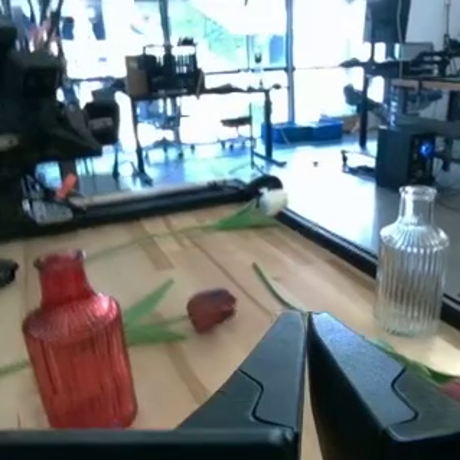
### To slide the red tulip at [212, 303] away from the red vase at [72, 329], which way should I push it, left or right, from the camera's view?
Right

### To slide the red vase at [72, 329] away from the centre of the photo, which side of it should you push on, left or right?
Right

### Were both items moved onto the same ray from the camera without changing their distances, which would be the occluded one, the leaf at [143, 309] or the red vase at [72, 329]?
The leaf

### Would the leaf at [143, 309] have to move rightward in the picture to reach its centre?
Yes

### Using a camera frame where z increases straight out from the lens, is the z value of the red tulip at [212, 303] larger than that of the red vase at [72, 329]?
Yes

